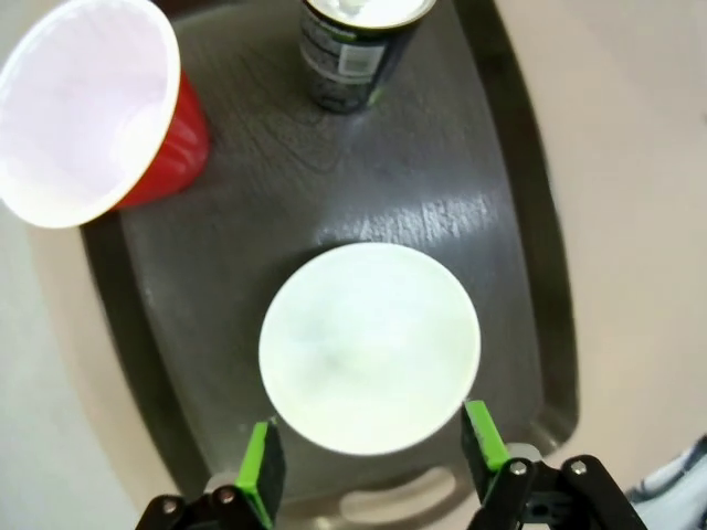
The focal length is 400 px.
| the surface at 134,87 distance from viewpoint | 178 millimetres |
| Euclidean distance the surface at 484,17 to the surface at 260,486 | 285 millimetres |
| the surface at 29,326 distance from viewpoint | 223 millimetres |
